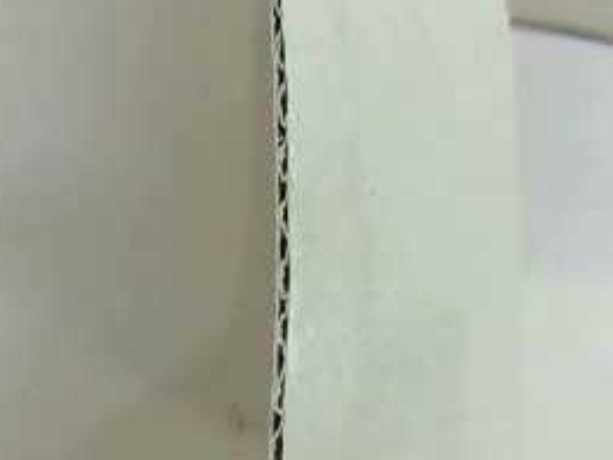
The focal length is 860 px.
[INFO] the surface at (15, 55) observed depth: 11.0 inches.
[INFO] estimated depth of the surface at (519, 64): 13.1 inches.
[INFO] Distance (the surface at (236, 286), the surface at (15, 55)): 4.4 inches.
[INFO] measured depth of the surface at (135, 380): 11.0 inches.
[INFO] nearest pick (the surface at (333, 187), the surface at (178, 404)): The surface at (333, 187).
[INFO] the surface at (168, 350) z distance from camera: 11.2 inches.
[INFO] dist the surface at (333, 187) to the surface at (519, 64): 9.0 inches.
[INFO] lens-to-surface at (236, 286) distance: 11.5 inches.
